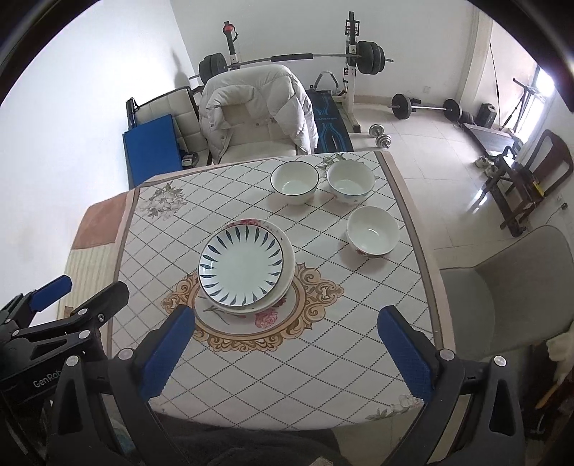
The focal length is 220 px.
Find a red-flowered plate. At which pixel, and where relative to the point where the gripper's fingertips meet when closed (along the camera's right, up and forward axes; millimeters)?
(258, 222), offset (-59, 82, 347)

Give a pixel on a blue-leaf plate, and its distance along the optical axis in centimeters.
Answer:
[246,265], 45.4 centimeters

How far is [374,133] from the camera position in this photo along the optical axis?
5.288 ft

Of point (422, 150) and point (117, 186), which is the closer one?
point (117, 186)

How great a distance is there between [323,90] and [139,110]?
5.430 feet

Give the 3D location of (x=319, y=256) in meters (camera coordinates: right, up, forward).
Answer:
(0.073, -0.028, 0.466)

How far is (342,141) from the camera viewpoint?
1.471 metres

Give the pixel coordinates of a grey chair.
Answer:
(502,286)

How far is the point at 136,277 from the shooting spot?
0.493m

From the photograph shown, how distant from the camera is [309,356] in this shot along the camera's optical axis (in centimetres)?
37.7

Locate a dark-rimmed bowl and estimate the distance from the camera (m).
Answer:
(294, 181), 0.552 m

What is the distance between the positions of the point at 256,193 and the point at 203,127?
760 mm

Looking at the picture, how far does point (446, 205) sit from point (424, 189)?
207mm

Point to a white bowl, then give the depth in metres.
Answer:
(372, 231), 0.470 metres

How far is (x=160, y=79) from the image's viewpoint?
108.3 centimetres

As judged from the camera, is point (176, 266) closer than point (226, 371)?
No

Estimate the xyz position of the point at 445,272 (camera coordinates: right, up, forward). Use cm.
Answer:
(60.5, -10.8, 67.4)

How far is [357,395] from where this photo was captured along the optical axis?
329 millimetres

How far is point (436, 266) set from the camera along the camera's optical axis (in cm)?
41.9

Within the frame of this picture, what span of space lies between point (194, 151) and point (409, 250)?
1216 mm

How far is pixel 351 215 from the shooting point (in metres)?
0.439

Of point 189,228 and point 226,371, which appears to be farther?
point 189,228

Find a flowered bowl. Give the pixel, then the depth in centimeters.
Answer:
(351, 181), 53.1 centimeters
